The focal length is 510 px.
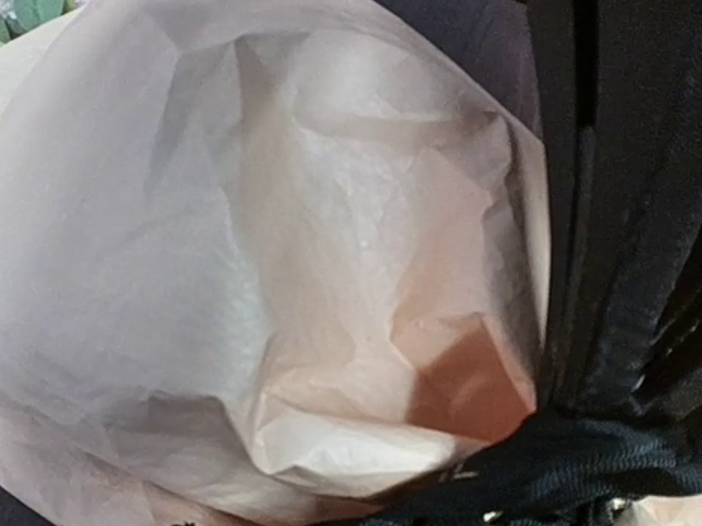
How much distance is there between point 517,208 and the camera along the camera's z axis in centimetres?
10.1

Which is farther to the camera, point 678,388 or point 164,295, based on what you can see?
point 164,295

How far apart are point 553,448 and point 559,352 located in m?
0.016

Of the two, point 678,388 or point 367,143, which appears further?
point 367,143

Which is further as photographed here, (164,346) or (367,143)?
(367,143)

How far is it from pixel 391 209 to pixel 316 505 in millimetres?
64

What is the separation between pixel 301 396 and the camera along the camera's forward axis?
0.316 ft

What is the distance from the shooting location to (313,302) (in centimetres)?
10.4

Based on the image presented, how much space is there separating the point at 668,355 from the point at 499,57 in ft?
0.593

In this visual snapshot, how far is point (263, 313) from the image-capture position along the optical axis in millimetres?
91

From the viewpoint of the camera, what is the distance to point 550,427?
0.253 ft

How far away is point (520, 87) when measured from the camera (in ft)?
0.677

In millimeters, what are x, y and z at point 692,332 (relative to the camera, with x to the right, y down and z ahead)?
(58, 11, 72)

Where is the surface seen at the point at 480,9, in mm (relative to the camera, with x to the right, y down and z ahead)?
(67, -129, 232)

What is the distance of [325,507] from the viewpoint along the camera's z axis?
0.089 m

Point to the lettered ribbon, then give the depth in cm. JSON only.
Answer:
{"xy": [534, 462], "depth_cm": 7.5}

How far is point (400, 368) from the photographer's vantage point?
0.111 m

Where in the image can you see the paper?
(203,248)

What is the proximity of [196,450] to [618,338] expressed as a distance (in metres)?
0.075
